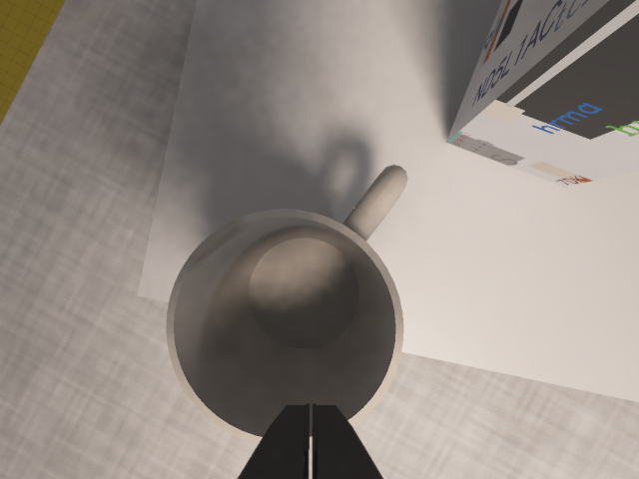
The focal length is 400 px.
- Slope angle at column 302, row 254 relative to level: 0°
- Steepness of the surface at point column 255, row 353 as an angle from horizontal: 83°
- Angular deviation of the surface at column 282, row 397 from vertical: 2°
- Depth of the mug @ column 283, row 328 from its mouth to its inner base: 7.7 centimetres
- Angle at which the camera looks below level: 88°
